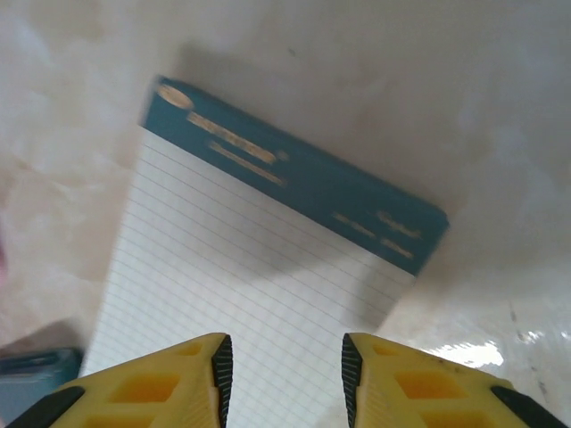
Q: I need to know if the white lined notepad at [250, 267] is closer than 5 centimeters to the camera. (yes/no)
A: no
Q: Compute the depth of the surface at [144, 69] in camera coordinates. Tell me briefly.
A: About 11.9 centimeters from the camera.
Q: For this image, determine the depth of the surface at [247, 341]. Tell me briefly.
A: 13.3 centimeters.
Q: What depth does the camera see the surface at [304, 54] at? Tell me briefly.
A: It's 10.0 centimeters away.
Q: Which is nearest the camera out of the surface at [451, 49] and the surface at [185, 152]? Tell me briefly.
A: The surface at [451, 49] is closest.
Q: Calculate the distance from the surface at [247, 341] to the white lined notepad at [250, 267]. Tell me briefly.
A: 3.1 centimeters or so.
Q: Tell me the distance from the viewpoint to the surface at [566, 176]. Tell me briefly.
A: It's 8.6 centimeters away.
